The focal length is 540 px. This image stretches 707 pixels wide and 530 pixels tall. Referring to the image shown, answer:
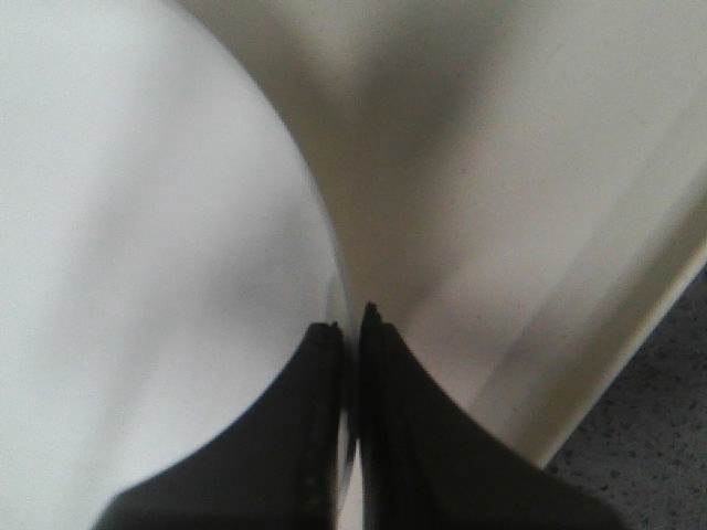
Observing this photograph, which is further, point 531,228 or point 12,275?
point 12,275

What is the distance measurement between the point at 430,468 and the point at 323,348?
40 millimetres

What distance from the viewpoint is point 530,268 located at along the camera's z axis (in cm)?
13.1

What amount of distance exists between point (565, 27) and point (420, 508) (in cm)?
10.6

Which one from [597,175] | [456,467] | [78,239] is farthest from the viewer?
[78,239]

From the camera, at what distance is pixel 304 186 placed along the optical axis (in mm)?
132

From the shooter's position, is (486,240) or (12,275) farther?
(12,275)

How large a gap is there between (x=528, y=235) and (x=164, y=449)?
11.2 cm

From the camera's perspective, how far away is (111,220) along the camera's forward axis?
0.475ft

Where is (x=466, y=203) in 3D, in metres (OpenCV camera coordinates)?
(0.027, -0.009, 0.132)

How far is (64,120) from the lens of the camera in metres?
0.142

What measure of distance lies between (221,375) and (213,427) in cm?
1.5

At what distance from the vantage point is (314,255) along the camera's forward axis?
13.5 cm

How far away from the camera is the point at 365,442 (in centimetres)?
9.7

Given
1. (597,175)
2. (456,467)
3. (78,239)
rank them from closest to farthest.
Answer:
(456,467) → (597,175) → (78,239)

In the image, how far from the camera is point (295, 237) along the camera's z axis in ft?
0.442

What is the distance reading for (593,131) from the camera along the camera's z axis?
125mm

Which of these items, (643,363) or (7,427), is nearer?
(643,363)

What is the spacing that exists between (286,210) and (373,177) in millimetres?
23

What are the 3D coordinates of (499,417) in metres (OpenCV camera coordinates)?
(0.037, 0.045, 0.137)

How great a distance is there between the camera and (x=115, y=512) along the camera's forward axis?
0.050m

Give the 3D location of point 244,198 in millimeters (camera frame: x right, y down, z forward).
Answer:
(-28, -11, 136)

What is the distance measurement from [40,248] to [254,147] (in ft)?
0.225
